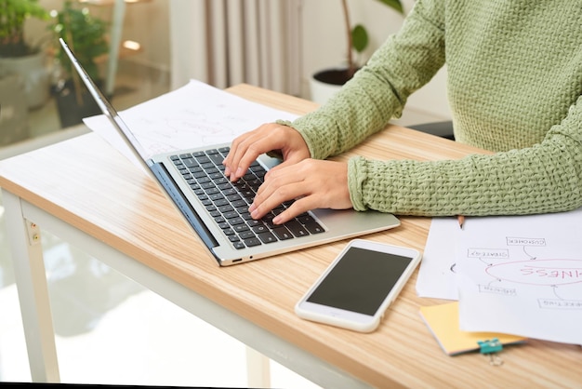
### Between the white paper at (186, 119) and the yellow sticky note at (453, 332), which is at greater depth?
The white paper.

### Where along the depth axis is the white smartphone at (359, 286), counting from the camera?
~102.3 centimeters.

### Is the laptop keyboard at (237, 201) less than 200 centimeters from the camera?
Yes.

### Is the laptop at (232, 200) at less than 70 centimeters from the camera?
No.

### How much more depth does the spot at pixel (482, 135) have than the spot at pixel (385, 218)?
~23.6 centimeters.

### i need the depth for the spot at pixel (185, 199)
~116.2 centimeters.

